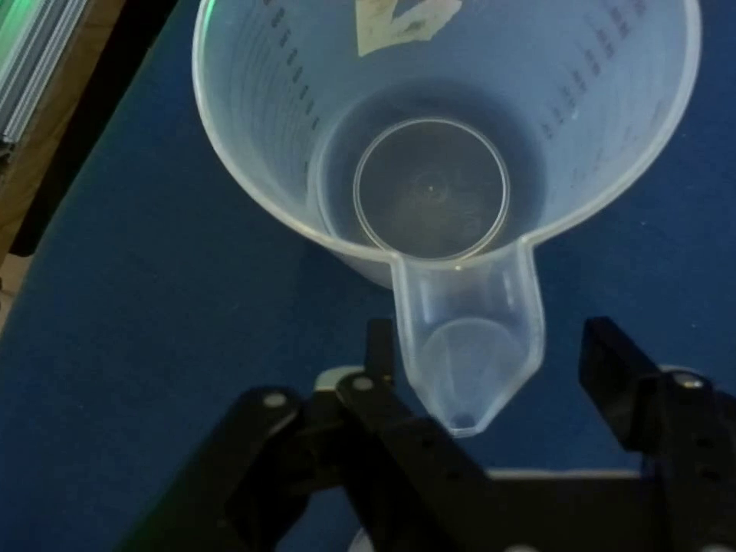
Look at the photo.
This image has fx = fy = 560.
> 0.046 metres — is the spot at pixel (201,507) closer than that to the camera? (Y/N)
N.
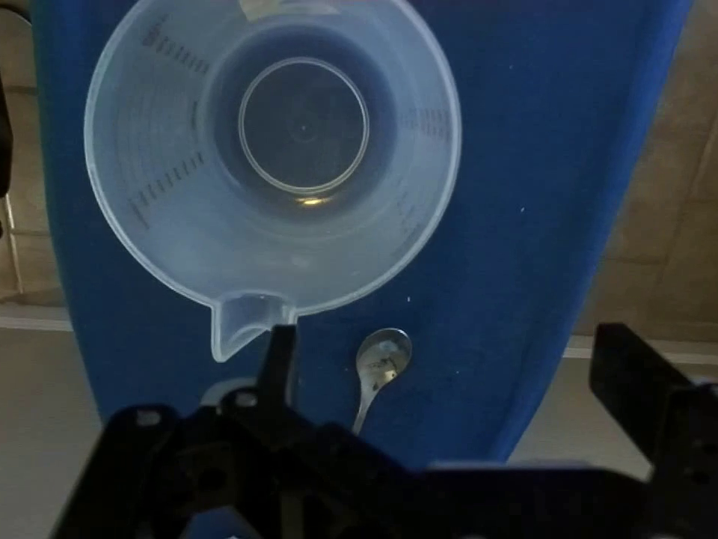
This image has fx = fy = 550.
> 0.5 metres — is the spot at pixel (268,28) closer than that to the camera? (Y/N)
Y.
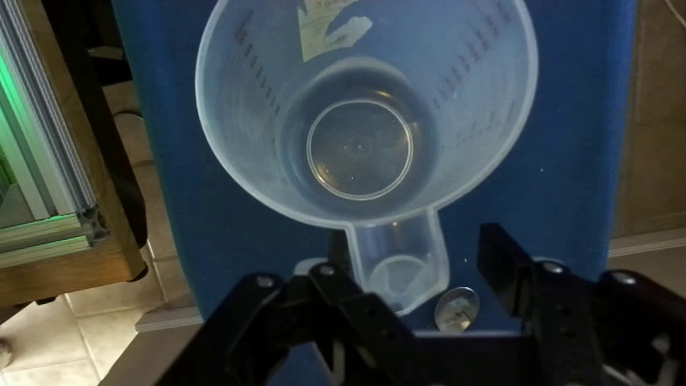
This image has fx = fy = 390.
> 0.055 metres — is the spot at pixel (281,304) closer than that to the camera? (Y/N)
N.
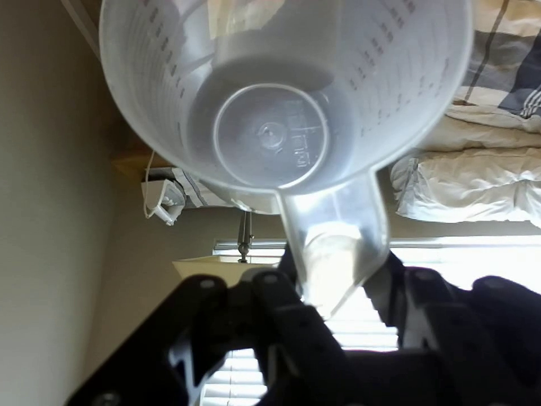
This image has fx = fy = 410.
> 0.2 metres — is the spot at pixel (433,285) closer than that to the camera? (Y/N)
Y.
